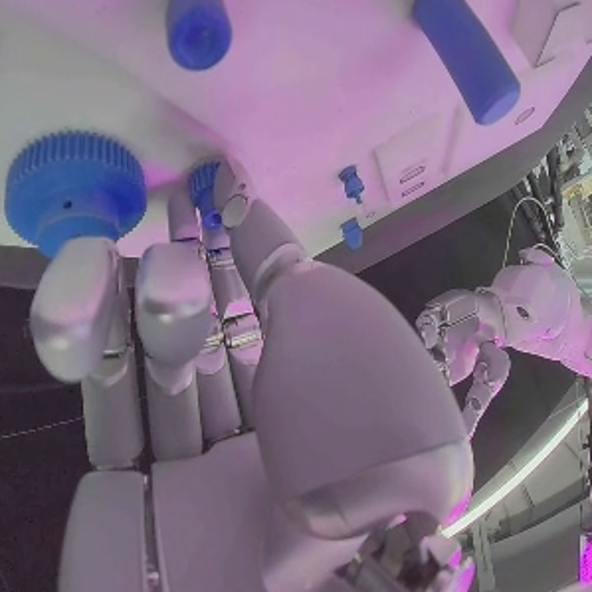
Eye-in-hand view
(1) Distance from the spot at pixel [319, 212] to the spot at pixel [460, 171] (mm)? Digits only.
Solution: 183
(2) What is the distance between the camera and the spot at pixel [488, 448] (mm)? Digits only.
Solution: 1082
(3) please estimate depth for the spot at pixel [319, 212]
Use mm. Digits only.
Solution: 223
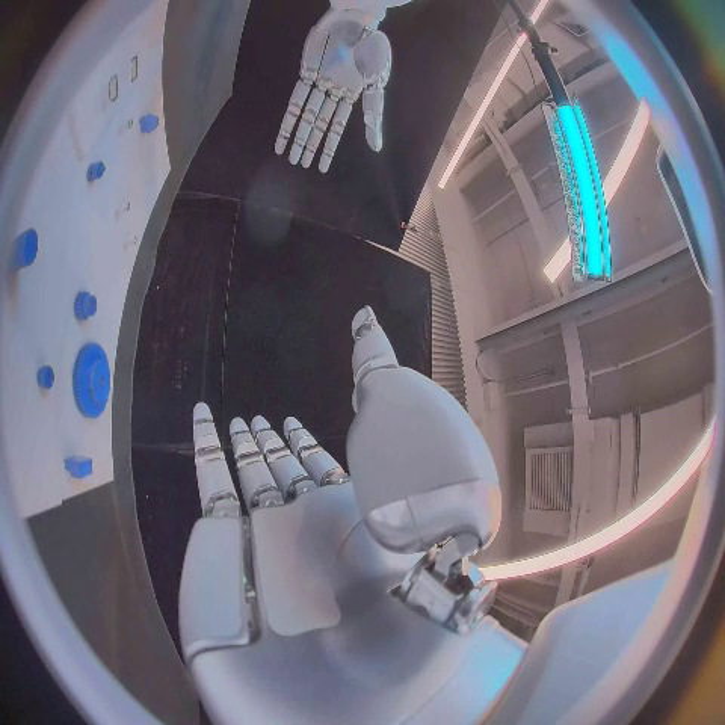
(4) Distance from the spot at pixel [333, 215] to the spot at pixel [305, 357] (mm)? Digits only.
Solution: 540
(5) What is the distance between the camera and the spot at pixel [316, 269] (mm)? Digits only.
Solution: 832
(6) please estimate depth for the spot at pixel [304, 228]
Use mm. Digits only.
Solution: 810
